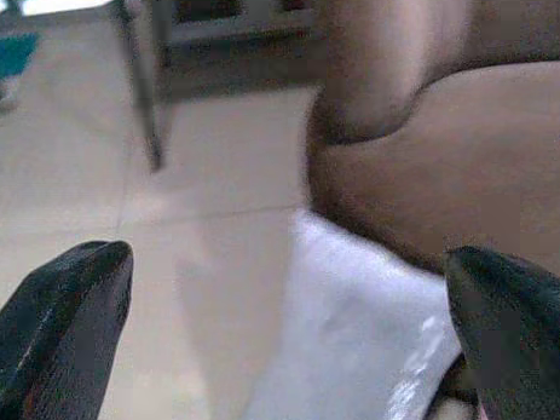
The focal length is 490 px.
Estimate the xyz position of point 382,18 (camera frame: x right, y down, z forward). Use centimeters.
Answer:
(12.7, -23.7, 61.5)

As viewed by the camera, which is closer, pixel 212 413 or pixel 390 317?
pixel 390 317

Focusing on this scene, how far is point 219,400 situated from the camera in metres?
0.818

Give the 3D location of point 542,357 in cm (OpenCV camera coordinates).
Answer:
(3.7, 2.1, 7.2)

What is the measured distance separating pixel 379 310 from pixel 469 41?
528mm

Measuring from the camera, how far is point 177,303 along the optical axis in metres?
0.951

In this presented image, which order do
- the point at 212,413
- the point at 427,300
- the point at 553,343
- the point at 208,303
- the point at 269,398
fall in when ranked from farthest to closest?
the point at 208,303, the point at 212,413, the point at 269,398, the point at 427,300, the point at 553,343

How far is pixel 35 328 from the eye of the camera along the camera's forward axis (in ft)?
0.212

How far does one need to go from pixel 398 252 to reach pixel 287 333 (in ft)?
0.589

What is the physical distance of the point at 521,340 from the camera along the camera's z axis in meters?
0.077

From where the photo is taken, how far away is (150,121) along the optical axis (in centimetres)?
116.0

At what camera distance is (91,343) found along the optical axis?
78 mm

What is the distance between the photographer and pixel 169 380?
2.767ft

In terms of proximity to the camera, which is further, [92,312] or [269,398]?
[269,398]

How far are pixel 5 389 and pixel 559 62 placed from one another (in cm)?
101.5

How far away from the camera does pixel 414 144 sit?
693 mm
